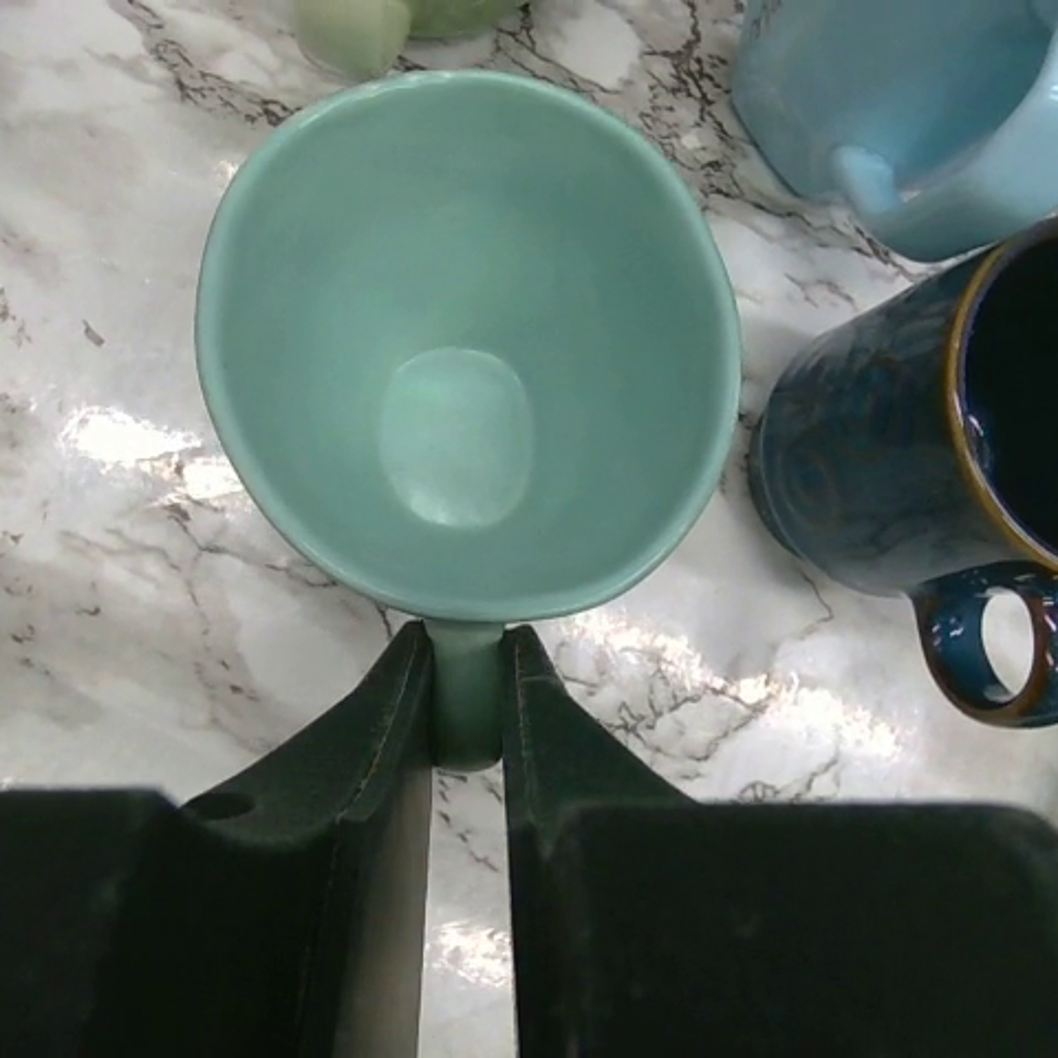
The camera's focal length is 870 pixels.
(1) Suppose the light blue mug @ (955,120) is to be moved into the teal cup @ (466,329)'s column of the photo. Is the needed shift toward the left?
a: no
b: yes
Solution: b: yes
(2) After flipping this image so top swaps with bottom, is the small dark blue cup @ (995,430) on the left or right?
a: right
b: left
Solution: a: right
(3) If you listed the objects in the order a Hebrew reader scans a line, which comes last, the small dark blue cup @ (995,430) or the teal cup @ (466,329)?
a: the teal cup
b: the small dark blue cup
Solution: a: the teal cup
(4) Would a gripper entering from the right border of the photo reach the light blue mug sooner than one entering from the left border?
a: no
b: yes
Solution: b: yes
(5) Zoomed in at the bottom of this image and scrolling up, which of the teal cup @ (466,329) or the light blue mug comes into view first?
a: the teal cup
b: the light blue mug
Solution: a: the teal cup
(6) To drag a selection box from the center of the light blue mug to the center of the small dark blue cup @ (995,430) in top-origin pixel coordinates, would the y displacement be positive or negative?
a: positive
b: negative
Solution: a: positive
